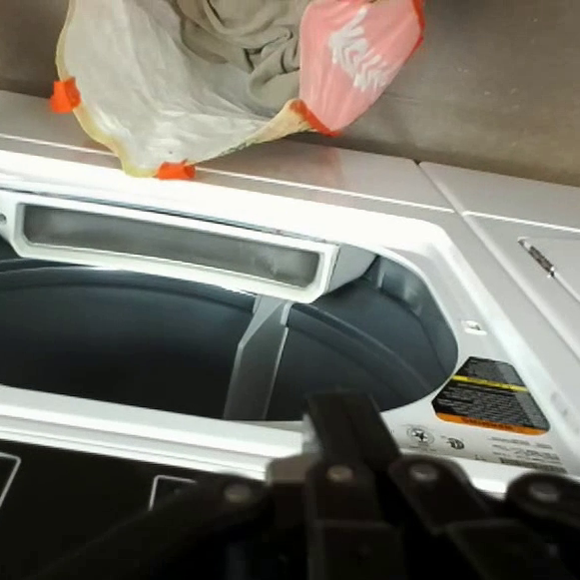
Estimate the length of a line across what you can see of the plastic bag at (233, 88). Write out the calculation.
True size ≈ 41.3 cm
Opposite edges: (55, 88), (384, 88)
Size in the image = 384 − 55 = 329 px
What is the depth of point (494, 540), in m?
0.100
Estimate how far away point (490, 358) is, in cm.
60.1
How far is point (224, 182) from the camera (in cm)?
88.9
